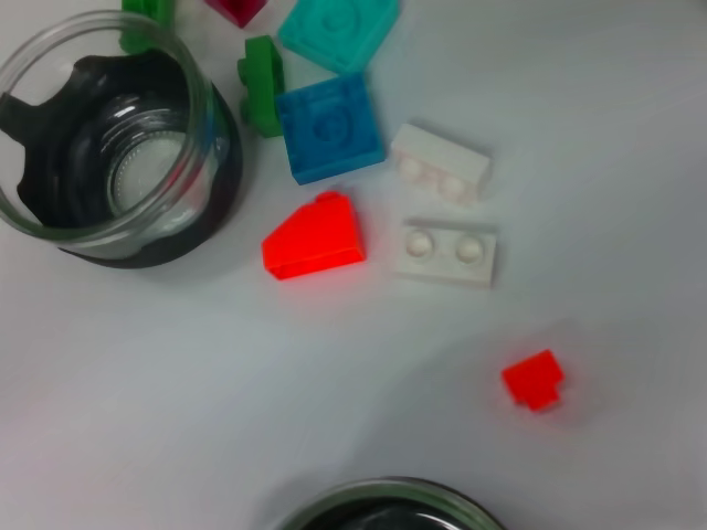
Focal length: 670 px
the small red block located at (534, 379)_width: 1.7 centimeters
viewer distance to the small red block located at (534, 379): 19.8 centimeters
